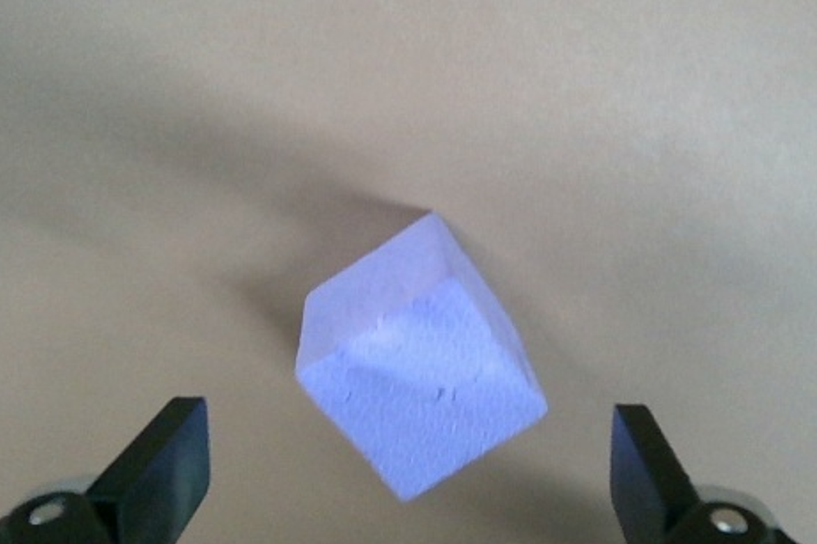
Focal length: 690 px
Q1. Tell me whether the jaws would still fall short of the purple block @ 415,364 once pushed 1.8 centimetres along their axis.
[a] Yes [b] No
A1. [a] Yes

